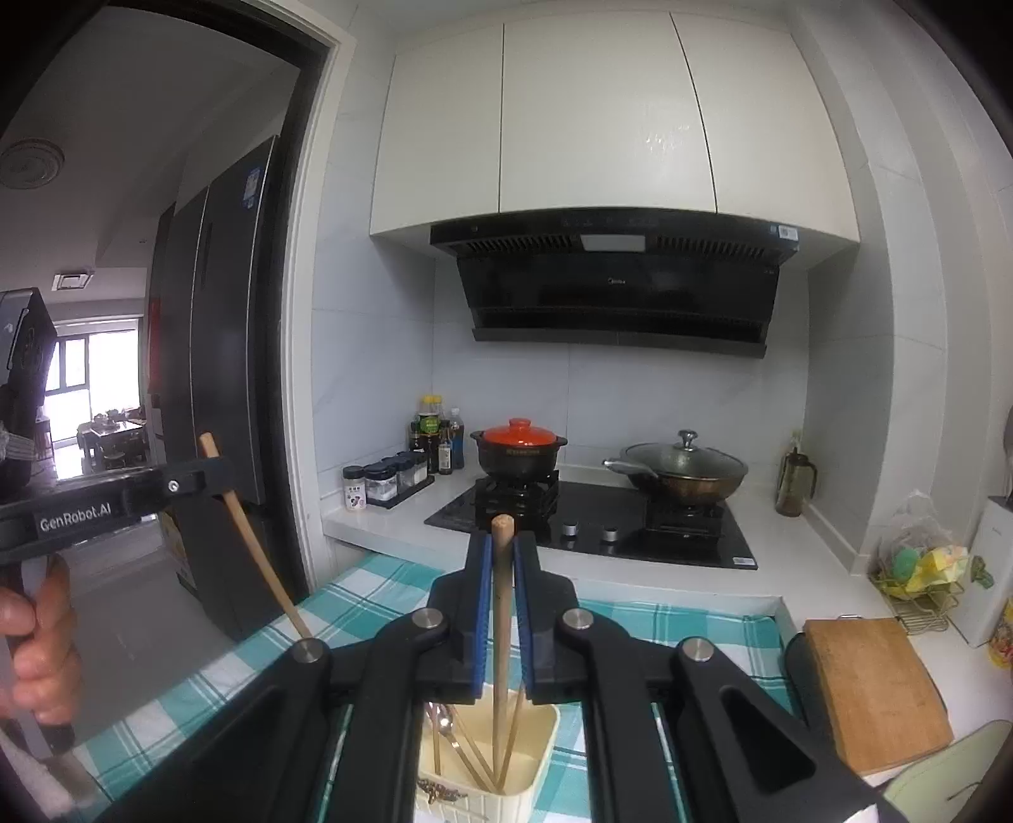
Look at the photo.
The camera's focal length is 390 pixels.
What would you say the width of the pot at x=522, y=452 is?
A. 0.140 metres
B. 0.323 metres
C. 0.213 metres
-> C.
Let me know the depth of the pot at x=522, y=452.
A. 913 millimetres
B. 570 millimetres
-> A.
